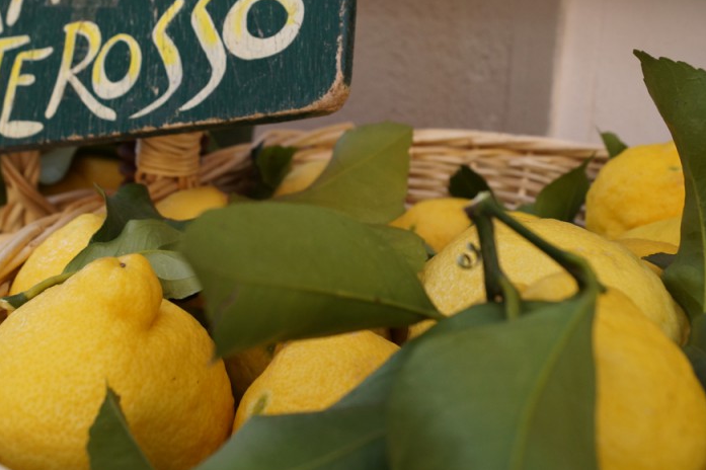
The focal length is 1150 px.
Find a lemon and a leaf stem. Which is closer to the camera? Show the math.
Lemon: pixel (537, 265), depth ~ 43.8 cm
Leaf stem: pixel (548, 249), depth ~ 35.9 cm
Depths: 35.9 < 43.8
Answer: leaf stem
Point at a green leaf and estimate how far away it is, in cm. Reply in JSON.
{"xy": [297, 273], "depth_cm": 36.3}
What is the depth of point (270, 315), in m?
0.358
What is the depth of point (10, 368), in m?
0.445
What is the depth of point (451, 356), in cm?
32.8
